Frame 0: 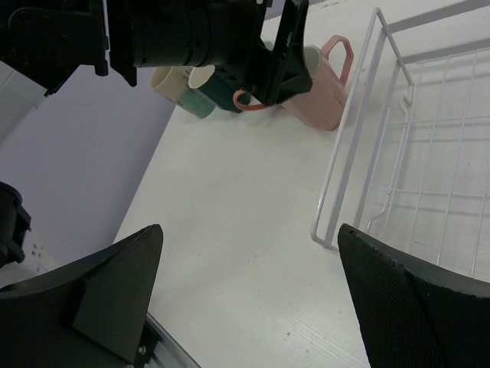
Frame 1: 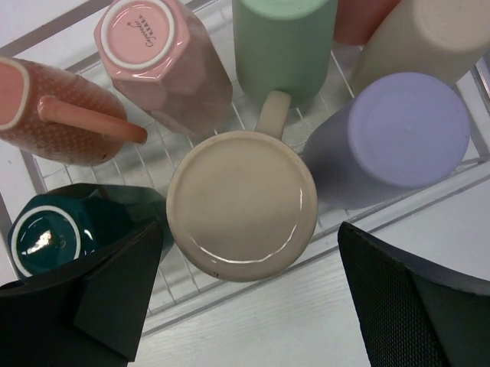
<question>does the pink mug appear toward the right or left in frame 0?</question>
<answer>right</answer>
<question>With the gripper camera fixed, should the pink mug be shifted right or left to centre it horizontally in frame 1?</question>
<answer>right</answer>
